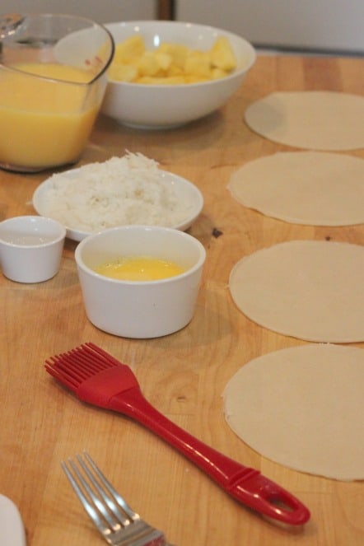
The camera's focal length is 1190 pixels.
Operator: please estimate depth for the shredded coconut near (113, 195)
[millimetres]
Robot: 935 millimetres
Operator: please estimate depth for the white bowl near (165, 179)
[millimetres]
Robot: 1000 millimetres
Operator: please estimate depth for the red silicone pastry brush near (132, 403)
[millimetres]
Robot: 776 millimetres
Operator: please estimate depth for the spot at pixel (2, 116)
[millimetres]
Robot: 1023 millimetres
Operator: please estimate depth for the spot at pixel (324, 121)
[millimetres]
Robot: 1184 millimetres
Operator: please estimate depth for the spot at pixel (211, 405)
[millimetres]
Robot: 792 millimetres
